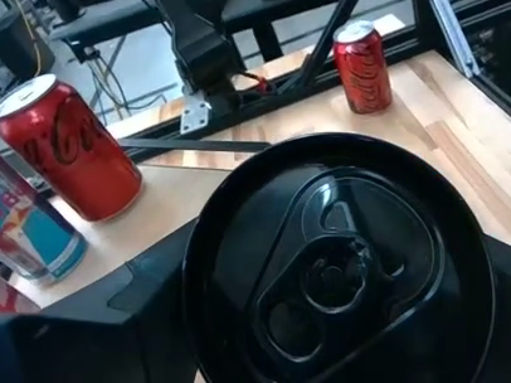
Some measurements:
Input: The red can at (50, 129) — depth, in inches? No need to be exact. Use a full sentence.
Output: Relative to the camera, the red can at (50, 129) sits at a depth of 12 in.
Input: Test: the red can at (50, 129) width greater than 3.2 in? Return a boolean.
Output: false
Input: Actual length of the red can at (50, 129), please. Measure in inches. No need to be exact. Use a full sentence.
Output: Along its longest axis, the red can at (50, 129) measures 5 in.
